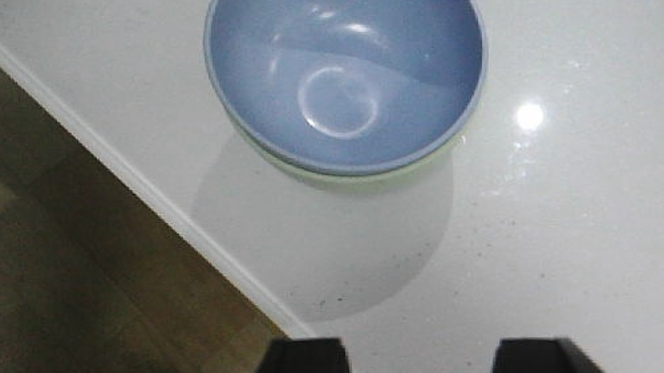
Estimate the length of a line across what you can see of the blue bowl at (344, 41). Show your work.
True span ≈ 13.4 cm
Edge pixels: (205, 51), (484, 51)
Span in the image = 484 - 205 = 279 px
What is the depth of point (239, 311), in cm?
111.9
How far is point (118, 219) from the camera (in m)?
1.184
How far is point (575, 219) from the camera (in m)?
0.359
